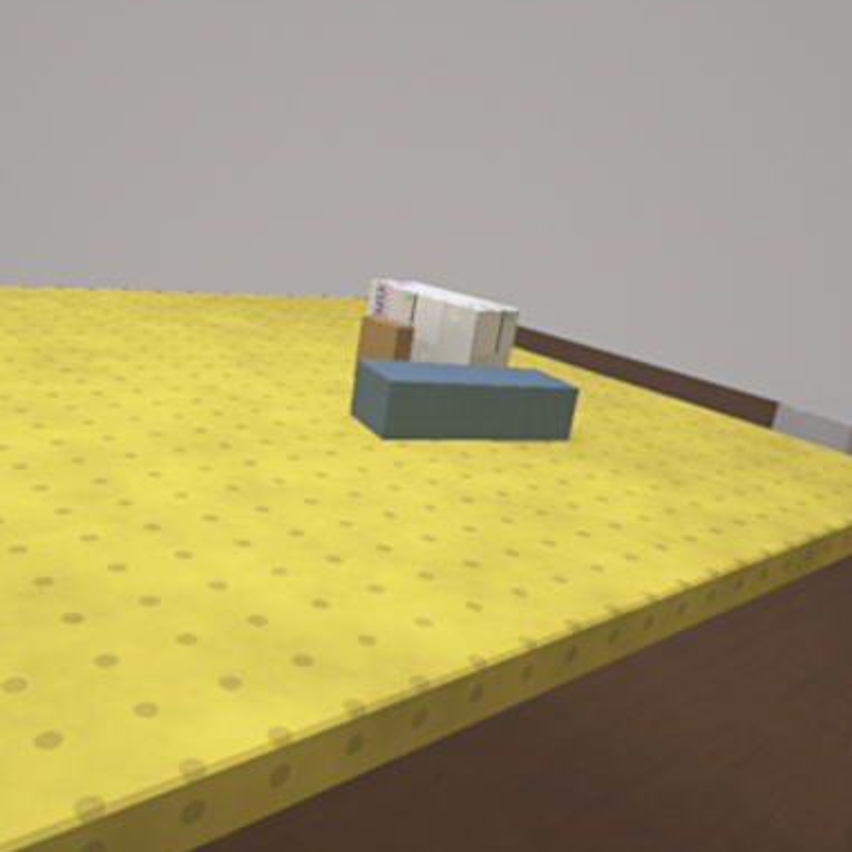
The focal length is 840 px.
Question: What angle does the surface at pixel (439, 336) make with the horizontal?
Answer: 90 degrees

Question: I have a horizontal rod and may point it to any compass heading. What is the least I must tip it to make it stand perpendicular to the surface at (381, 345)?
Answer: 0 degrees

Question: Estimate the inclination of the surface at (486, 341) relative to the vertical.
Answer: 0 degrees

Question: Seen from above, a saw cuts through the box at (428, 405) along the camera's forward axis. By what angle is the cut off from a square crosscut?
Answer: 28 degrees

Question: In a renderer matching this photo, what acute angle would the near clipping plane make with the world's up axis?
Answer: 16 degrees

